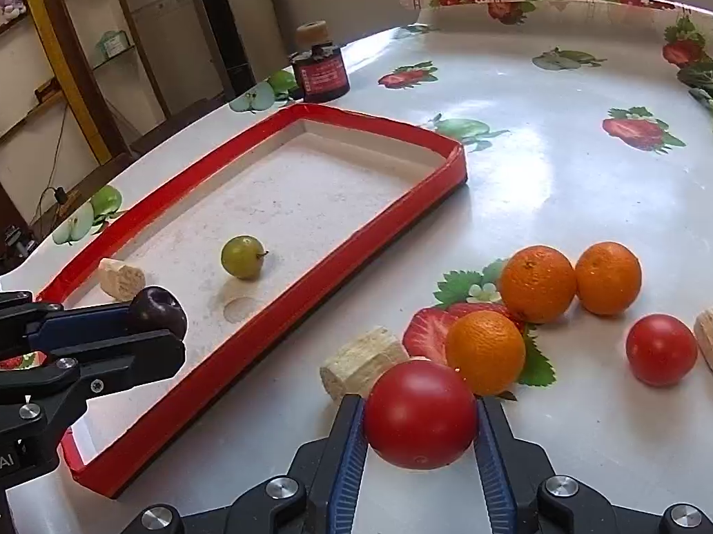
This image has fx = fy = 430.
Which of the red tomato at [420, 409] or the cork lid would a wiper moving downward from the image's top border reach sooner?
the cork lid
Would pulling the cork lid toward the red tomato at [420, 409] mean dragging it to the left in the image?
no
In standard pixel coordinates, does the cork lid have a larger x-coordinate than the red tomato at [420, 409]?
no
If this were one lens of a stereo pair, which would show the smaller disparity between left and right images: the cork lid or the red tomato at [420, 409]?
the cork lid
